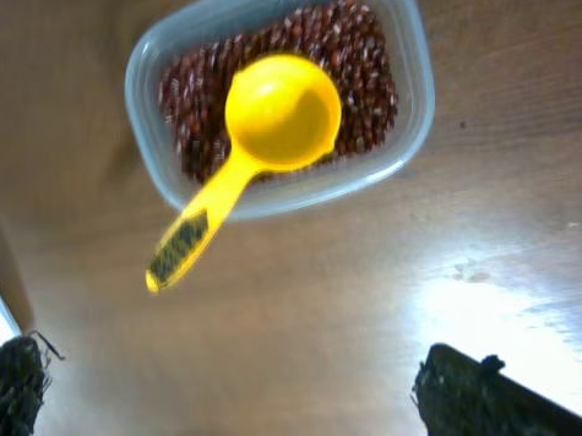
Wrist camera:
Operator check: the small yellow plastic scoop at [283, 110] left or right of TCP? right
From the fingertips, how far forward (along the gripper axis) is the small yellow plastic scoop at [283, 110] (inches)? 6.6 inches
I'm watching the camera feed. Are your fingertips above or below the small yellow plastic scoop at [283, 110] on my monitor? below
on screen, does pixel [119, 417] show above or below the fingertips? below
